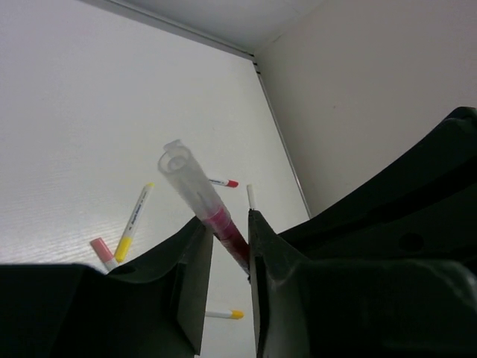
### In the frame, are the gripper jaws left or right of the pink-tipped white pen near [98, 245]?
right

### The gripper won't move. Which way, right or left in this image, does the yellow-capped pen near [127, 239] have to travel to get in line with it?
right

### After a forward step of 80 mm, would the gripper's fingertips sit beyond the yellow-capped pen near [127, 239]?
no

